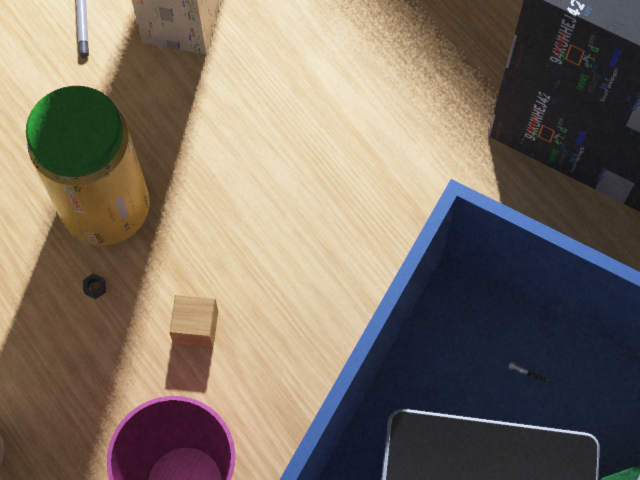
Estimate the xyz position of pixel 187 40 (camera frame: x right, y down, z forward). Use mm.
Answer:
(-109, -164, 1035)

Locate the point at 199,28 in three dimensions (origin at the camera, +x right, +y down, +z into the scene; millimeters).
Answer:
(-97, -170, 1013)

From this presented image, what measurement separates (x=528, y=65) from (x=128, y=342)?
1.187 feet

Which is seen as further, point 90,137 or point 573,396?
point 573,396

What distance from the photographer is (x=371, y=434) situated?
3.045 ft

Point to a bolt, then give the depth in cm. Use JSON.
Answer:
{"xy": [525, 371], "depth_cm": 93.9}

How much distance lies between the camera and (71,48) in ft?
3.456

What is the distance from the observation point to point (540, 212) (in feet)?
3.271

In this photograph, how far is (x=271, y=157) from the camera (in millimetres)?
1016

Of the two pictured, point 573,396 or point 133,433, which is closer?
point 133,433

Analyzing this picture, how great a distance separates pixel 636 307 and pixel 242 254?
30.3cm

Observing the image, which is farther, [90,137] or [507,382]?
[507,382]

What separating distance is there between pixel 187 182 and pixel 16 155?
141 millimetres

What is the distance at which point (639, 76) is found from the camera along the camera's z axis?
84.0 centimetres

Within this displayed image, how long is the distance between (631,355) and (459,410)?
138 millimetres

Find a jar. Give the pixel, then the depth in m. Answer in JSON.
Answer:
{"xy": [88, 164], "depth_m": 0.859}

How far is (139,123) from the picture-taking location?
102.7cm

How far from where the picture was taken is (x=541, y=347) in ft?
3.125

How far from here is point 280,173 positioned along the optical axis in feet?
3.314
